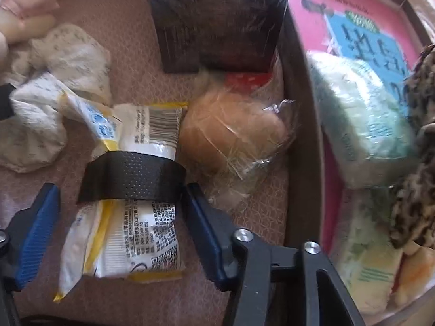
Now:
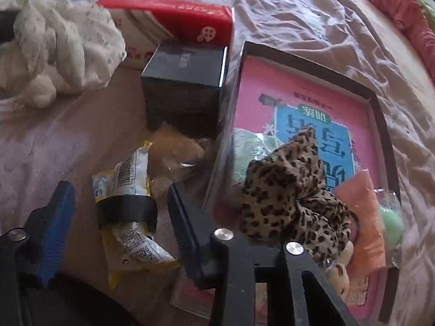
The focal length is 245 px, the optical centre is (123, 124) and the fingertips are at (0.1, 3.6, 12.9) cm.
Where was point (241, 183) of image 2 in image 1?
[378, 154]
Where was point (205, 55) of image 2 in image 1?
out of view
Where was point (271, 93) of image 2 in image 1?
out of view
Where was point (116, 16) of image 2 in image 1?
out of view
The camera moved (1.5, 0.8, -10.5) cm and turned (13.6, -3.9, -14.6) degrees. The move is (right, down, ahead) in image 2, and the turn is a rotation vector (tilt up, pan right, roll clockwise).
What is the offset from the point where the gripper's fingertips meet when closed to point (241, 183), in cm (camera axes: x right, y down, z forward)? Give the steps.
In image 1: (378, 154)
Lens distortion: too large to triangulate
Estimated depth ≈ 14.7 cm
Right of the camera ≈ 7.9 cm
Down from the camera ≈ 4.0 cm
From the fingertips = (right, down, depth) - fingertips = (7.9, 4.0, 14.7) - (0.1, 3.6, 12.9) = (7.8, 0.4, 1.8) cm
Between the fingers? no
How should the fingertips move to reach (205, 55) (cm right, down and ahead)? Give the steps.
In image 1: out of view, so can't triangulate
Estimated depth ≈ 22.7 cm
Right of the camera ≈ 8.2 cm
Down from the camera ≈ -6.9 cm
From the fingertips = (right, down, depth) - fingertips = (8.2, -6.9, 22.7) - (0.1, 3.6, 12.9) = (8.1, -10.5, 9.8) cm
Between the fingers? no
